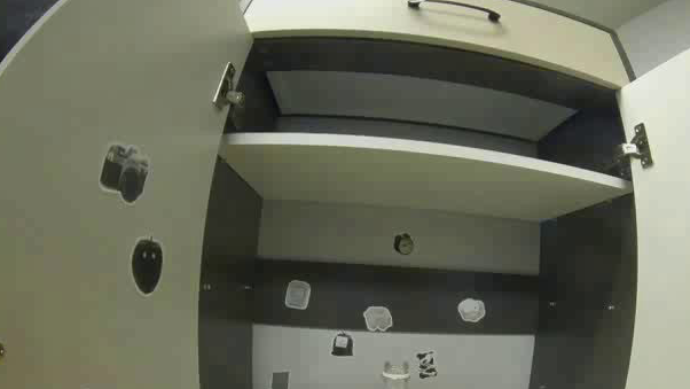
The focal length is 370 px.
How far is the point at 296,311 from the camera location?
0.54 metres

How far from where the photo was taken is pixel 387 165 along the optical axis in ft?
1.37

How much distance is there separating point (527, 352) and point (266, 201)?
0.53m

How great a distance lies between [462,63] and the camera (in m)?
0.42

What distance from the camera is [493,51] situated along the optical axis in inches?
15.27

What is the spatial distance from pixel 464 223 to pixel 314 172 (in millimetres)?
276

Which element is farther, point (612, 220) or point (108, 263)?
point (612, 220)

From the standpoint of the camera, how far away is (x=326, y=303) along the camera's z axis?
54.3 cm

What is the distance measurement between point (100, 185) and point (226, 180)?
0.25 m

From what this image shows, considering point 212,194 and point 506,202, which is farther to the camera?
point 506,202

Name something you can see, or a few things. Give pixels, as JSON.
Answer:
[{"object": "handle", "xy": [454, 7]}]

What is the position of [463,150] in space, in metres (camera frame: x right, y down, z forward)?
(0.122, -0.057, 0.374)

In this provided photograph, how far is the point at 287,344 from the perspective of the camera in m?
0.52

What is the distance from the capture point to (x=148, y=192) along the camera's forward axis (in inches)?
8.86

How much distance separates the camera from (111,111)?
17.4 cm

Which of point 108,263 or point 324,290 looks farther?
point 324,290

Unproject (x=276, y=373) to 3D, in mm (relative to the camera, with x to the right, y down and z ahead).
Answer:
(-117, 312, 508)

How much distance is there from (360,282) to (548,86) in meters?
0.43
